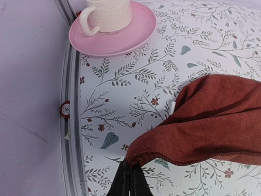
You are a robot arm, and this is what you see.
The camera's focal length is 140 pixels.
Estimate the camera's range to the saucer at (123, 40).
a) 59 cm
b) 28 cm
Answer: b) 28 cm
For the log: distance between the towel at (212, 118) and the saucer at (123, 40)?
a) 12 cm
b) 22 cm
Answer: b) 22 cm
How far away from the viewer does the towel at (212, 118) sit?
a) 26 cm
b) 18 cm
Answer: b) 18 cm
